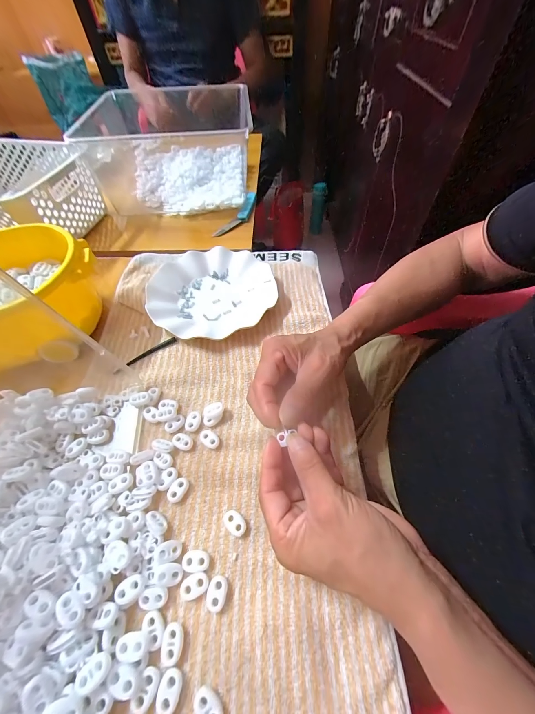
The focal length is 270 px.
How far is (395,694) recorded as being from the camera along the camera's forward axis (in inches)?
7.29

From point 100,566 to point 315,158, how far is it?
4.413 ft

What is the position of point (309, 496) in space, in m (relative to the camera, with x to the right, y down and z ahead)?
(0.030, 0.100, 0.193)

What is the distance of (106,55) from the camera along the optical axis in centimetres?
116.5

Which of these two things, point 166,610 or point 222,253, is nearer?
point 166,610

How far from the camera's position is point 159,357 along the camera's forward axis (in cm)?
35.0

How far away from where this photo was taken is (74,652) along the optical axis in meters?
0.187

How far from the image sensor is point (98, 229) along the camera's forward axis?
0.548m

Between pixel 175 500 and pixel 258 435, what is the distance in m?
0.098

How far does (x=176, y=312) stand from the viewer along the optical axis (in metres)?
0.384

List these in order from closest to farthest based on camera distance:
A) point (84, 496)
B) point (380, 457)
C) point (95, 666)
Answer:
point (95, 666) < point (84, 496) < point (380, 457)

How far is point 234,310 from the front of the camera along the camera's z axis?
390 millimetres

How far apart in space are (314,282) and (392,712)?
16.85 inches

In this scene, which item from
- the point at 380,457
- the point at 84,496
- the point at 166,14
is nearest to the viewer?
the point at 84,496

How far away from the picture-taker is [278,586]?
21.9cm

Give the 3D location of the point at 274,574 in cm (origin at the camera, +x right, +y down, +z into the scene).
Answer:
(0.6, 18.1, 22.4)

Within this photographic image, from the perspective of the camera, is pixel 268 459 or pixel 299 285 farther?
pixel 299 285

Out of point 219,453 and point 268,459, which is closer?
point 268,459

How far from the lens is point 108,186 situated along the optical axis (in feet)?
1.909

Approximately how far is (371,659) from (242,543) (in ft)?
0.391

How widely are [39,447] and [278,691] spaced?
28.5cm

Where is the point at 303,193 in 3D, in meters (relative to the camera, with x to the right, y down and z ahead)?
(0.159, -0.729, 1.202)

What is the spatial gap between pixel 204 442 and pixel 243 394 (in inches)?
2.69
